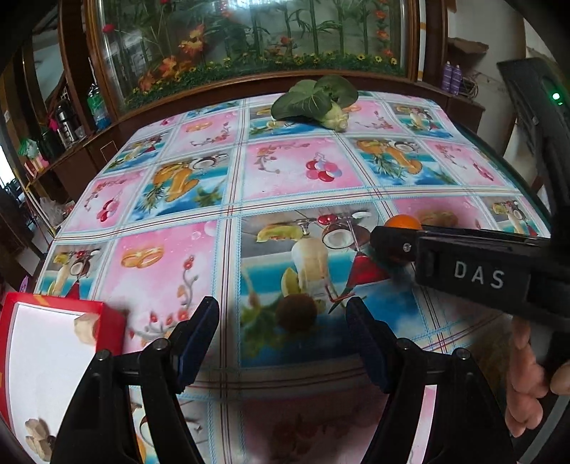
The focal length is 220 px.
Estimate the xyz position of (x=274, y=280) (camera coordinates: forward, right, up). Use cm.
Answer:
(15.5, -0.6, -2.7)

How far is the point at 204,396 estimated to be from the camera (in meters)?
0.105

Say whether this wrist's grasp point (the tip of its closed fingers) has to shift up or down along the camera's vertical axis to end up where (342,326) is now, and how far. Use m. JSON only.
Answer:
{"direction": "down", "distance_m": 0.019}

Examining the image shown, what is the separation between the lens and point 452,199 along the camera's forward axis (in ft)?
0.637

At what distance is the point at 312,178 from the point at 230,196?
0.089m

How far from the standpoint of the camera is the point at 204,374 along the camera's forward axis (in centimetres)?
11.5

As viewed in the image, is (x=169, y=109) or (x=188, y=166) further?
(x=169, y=109)

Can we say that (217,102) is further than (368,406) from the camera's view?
Yes

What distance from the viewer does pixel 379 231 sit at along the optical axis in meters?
0.137

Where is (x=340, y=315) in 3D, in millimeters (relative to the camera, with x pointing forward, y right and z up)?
(134, 38, -48)

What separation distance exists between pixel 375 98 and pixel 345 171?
0.993 ft

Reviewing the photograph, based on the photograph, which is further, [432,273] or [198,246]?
[198,246]

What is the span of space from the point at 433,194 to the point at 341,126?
6.65 inches

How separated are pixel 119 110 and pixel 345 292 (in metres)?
1.498

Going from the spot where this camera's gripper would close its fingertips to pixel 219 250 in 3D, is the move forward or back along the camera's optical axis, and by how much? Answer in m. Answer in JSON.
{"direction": "forward", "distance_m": 0.045}

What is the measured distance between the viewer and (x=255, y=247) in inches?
6.89

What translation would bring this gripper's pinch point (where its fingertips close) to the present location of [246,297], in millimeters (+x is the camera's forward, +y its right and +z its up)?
(17, -25, -4)

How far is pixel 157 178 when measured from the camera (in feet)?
0.873

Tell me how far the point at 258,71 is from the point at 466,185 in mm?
1147

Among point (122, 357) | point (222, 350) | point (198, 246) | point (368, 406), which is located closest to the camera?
point (122, 357)

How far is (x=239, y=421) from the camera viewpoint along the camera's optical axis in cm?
9.4

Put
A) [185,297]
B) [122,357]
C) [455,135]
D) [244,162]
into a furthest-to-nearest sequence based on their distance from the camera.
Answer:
1. [455,135]
2. [244,162]
3. [185,297]
4. [122,357]

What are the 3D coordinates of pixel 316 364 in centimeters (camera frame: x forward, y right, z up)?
(11.6, 2.0, -7.3)

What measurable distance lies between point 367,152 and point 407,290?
0.647 ft

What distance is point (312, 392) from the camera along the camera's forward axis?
104mm

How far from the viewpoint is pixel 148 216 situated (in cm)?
21.4

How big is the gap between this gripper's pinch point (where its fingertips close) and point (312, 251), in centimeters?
5.2
